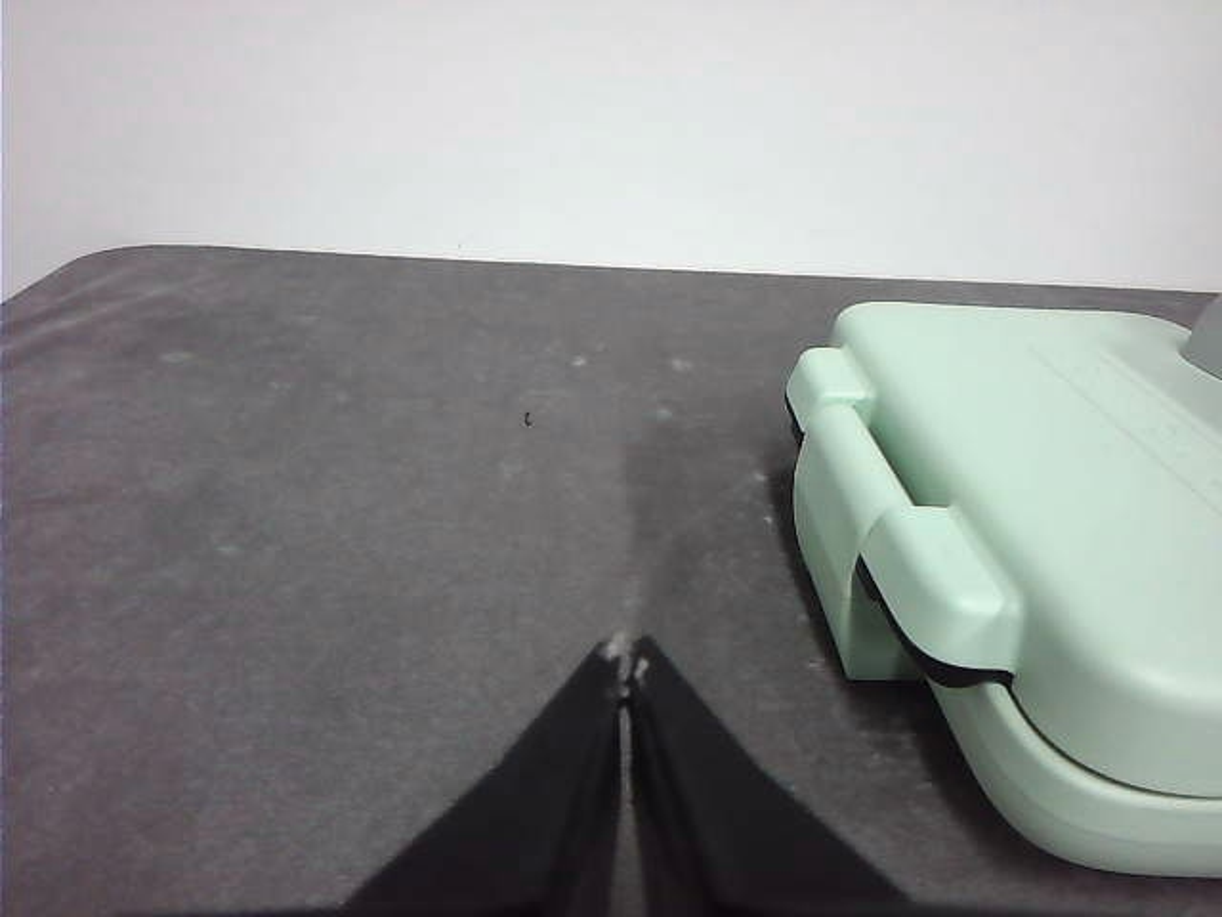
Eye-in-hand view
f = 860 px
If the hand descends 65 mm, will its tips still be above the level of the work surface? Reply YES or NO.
YES.
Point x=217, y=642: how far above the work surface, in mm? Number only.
0
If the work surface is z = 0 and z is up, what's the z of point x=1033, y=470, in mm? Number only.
87
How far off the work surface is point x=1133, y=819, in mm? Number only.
49
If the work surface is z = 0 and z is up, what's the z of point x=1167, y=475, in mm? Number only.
88
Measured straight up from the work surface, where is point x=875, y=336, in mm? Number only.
86
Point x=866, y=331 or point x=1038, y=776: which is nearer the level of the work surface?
point x=1038, y=776
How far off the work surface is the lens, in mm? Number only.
216
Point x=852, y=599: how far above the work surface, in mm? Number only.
36
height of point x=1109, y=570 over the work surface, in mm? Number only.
87
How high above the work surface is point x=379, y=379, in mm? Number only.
0
